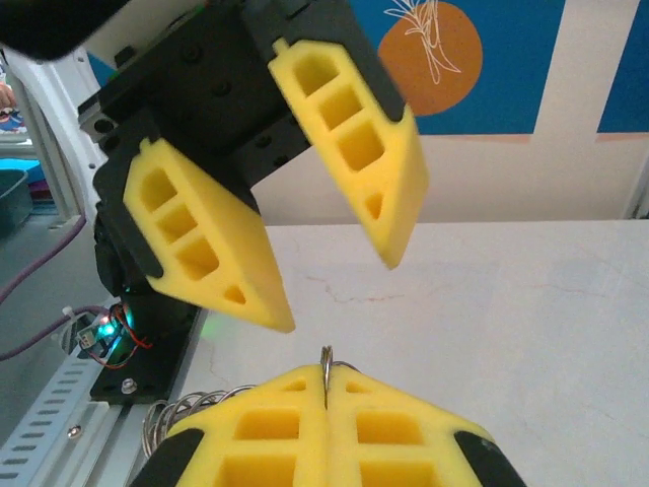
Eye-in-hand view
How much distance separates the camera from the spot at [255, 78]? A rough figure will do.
13 centimetres
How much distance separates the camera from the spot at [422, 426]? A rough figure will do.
7 centimetres
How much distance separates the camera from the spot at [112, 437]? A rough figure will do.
32 centimetres
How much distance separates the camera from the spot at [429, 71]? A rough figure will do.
60 centimetres
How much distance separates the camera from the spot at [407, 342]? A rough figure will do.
41 centimetres
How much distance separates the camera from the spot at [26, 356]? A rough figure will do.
40 centimetres
